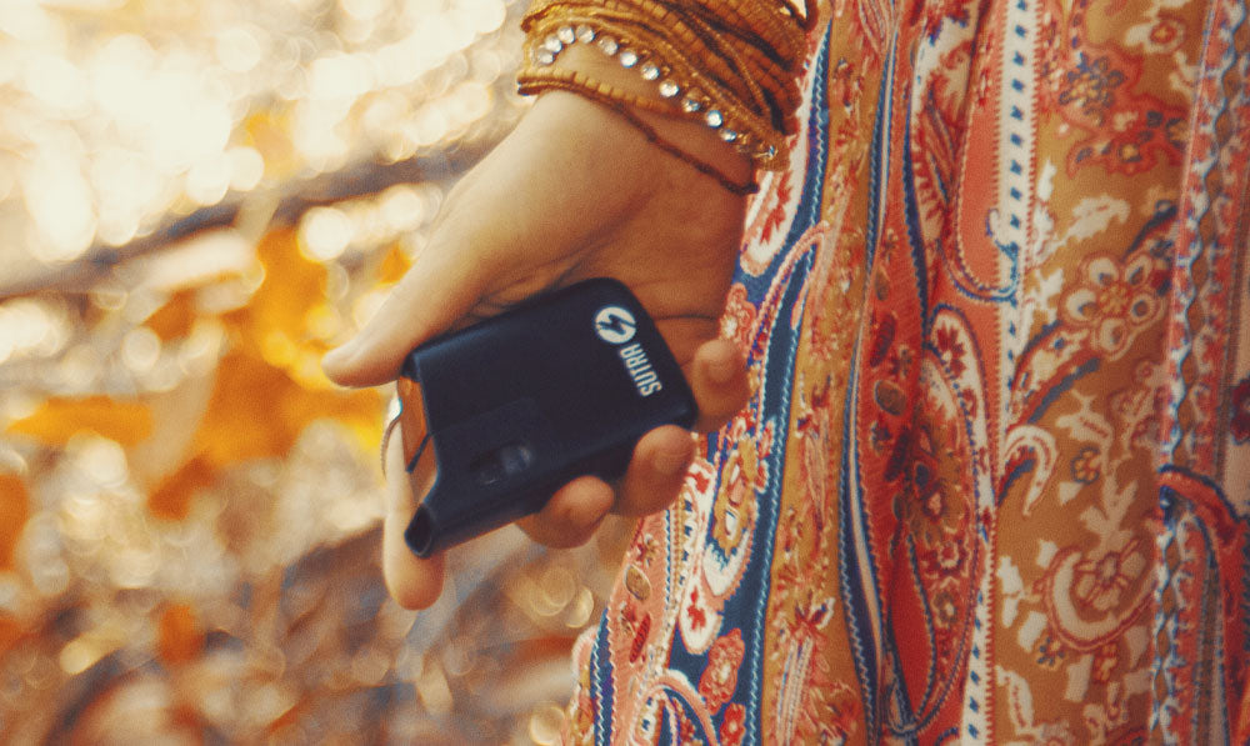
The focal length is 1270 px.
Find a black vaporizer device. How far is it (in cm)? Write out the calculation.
Position in the image: (534, 406)
Opposite edges: (414, 486), (654, 329)
Apparent size = sqrt((654 - 414)**2 + (486 - 329)**2) = 287 px
Actual size ~ 6.9 cm
Distance from the camera = focal length * actual size / apparent size = 1270 * 6.9 / 287 = 30.5 cm
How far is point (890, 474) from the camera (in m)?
0.321
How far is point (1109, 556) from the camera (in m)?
0.283
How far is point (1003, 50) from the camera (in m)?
0.297
